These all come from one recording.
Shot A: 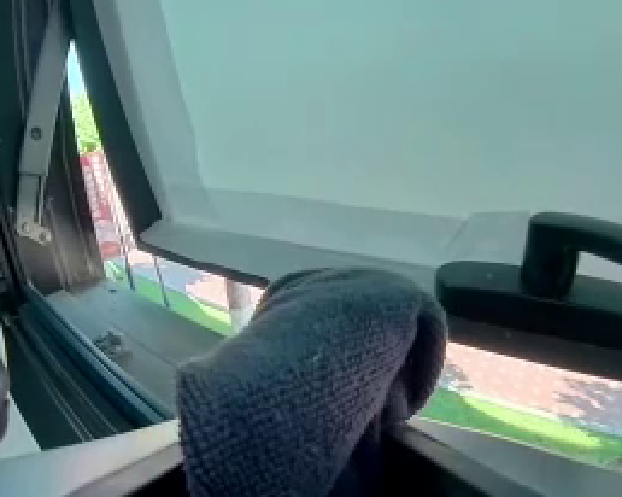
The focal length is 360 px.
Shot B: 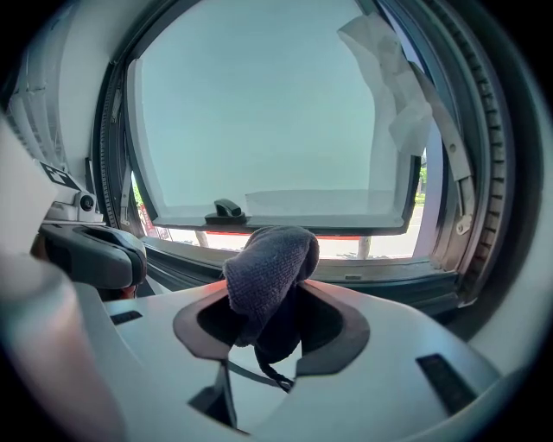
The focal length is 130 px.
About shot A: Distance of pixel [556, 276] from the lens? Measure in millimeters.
158 mm
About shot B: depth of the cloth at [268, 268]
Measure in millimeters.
66 mm
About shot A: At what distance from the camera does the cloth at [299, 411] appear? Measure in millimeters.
63 mm
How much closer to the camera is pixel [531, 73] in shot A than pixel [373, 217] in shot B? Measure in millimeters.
69 mm
